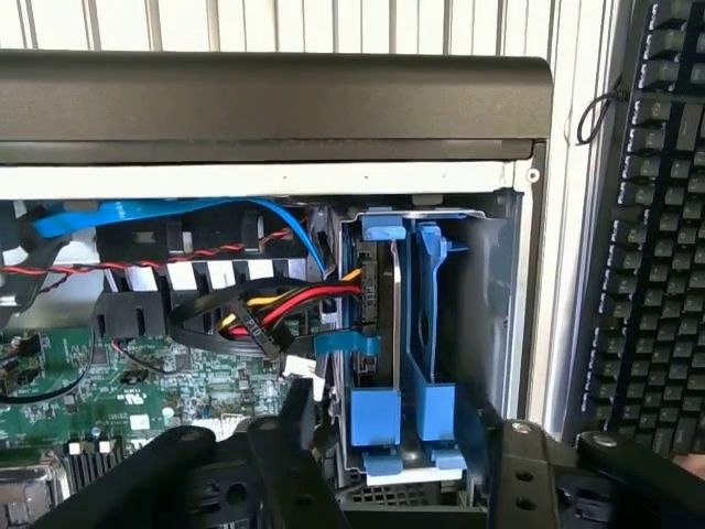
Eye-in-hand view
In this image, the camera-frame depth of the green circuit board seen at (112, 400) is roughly 320 millimetres.
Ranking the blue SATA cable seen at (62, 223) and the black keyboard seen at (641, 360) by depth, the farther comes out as the black keyboard.
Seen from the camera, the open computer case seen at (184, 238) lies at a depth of 213 millimetres.
